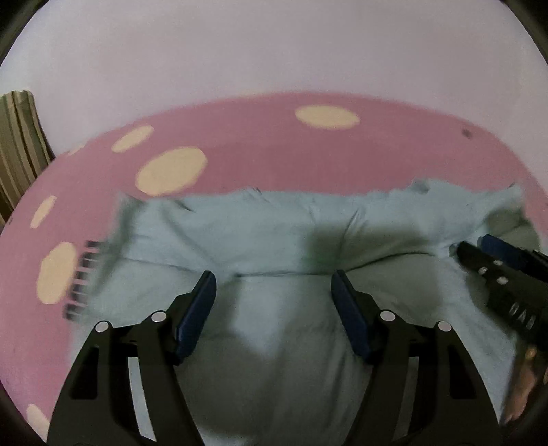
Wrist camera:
Prompt: Taking depth into account, what's the distance between the spot at (x=330, y=186) and the large pale blue-green garment seen at (x=274, y=240)? Measure in centimetres. Leave out the unit.
Response: 10.6

Prompt: Measure how far the pale wall seen at (x=274, y=51) and the spot at (x=191, y=59) are from each other. Measure in centimetres. Leave out the unit.
Response: 19.1

Prompt: Which is the more distant of the pale wall seen at (x=274, y=51) and the large pale blue-green garment seen at (x=274, y=240)?
Response: pale wall

Prompt: Nearer to camera: the spot at (x=340, y=161), or the spot at (x=170, y=336)?
Response: spot at (x=170, y=336)

